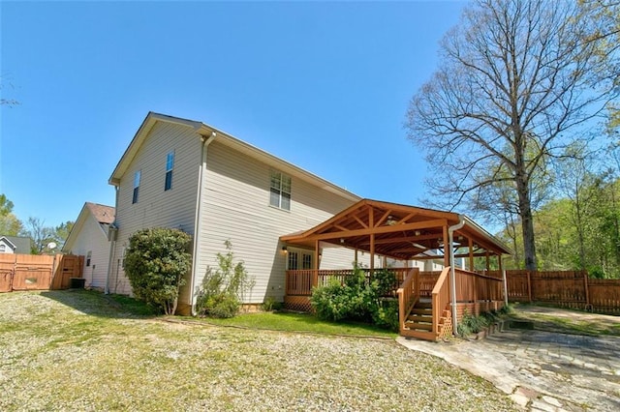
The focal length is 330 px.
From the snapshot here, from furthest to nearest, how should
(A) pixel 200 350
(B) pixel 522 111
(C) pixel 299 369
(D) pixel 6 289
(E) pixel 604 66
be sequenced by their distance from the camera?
(B) pixel 522 111
(D) pixel 6 289
(E) pixel 604 66
(A) pixel 200 350
(C) pixel 299 369

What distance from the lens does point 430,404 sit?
416 cm

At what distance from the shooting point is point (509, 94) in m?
18.3

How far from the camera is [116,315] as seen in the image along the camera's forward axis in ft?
32.5

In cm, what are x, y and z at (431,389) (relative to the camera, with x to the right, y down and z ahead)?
(170, 256, 467)

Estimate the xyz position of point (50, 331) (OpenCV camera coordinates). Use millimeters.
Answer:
(-6023, 2916, 7766)

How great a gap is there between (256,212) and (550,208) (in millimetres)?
26652

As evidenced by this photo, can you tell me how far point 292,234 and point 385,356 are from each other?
291 inches

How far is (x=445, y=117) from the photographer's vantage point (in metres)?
19.9

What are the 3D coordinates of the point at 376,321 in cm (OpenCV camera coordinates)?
(176, 307, 885)

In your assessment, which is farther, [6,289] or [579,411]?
[6,289]

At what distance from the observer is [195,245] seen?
10164 mm

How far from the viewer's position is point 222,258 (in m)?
10.7

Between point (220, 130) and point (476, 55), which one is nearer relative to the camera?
point (220, 130)

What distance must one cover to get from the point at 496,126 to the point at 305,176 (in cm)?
1246

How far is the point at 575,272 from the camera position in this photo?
15.9 m

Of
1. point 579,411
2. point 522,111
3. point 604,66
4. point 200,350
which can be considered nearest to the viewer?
point 579,411

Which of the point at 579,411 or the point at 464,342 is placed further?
the point at 464,342

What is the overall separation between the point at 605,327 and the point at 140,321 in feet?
47.0

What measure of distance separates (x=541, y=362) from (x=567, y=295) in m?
12.5

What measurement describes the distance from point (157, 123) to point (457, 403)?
14.0m

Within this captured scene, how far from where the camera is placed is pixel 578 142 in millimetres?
17312

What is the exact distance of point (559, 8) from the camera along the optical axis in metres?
15.8
